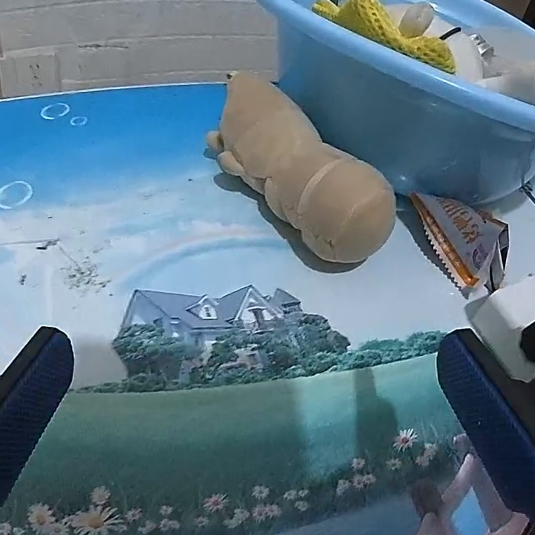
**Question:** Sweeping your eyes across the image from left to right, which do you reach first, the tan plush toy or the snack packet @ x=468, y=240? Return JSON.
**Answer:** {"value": "the tan plush toy"}

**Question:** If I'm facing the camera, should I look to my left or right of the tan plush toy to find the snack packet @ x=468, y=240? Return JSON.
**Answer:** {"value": "left"}

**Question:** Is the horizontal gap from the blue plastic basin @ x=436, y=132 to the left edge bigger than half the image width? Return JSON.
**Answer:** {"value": "yes"}

